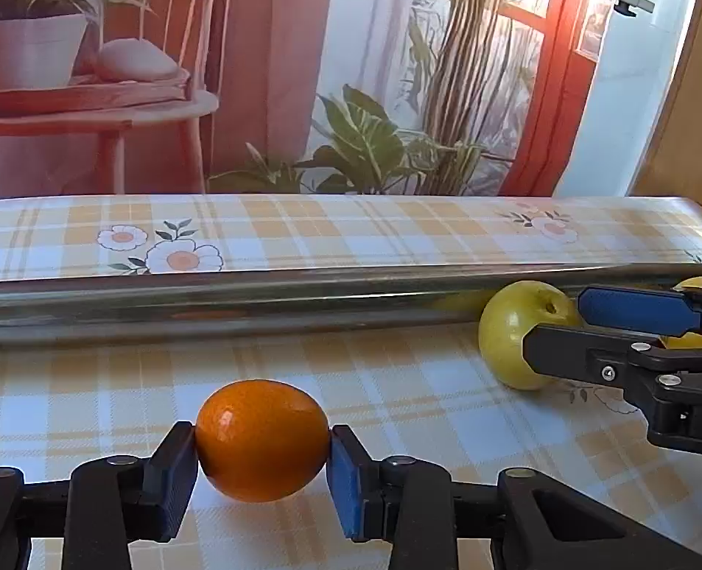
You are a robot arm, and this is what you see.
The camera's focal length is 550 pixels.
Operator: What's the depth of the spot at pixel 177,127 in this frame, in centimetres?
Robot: About 59 cm from the camera.
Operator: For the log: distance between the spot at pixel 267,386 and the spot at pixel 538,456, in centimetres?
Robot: Around 13 cm, point to point.
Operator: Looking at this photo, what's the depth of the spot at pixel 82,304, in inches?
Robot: 8 in from the camera.
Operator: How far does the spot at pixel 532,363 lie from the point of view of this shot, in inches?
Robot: Somewhere near 8 in.
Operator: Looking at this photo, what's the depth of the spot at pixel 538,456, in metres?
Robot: Maybe 0.21 m.
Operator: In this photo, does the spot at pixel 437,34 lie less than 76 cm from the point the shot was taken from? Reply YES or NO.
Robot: YES
